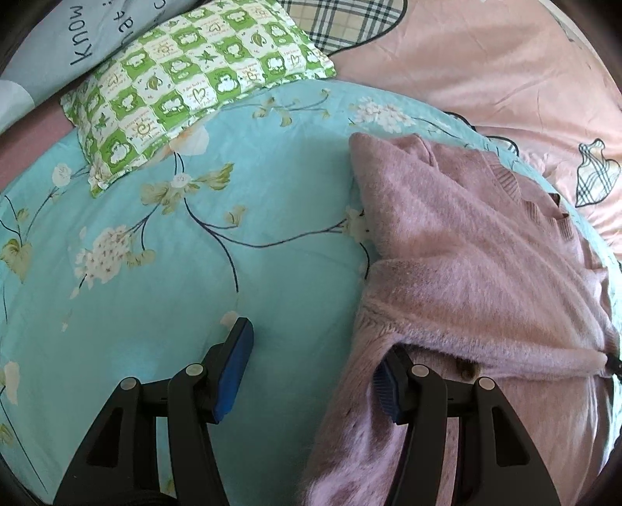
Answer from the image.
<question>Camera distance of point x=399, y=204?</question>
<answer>About 14.0 cm from the camera.</answer>
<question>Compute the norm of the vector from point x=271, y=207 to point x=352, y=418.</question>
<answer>It comes to 13.6 cm.</answer>
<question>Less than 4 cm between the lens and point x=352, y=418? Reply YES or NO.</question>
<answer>NO</answer>
